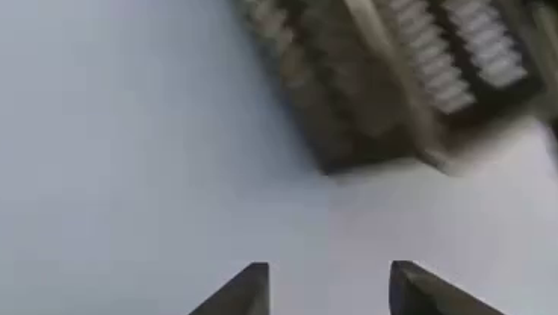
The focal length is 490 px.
Prompt: Is the spot at pixel x=186, y=258 further back in the scene than the spot at pixel x=8, y=194? (Y/N)
Response: Y

Prompt: What depth would a depth sensor at the camera report for the spot at pixel x=198, y=193?
Response: approximately 6.3 inches

Prompt: The spot at pixel x=272, y=187 or the spot at pixel x=49, y=124, which one's closer?
Response: the spot at pixel x=49, y=124

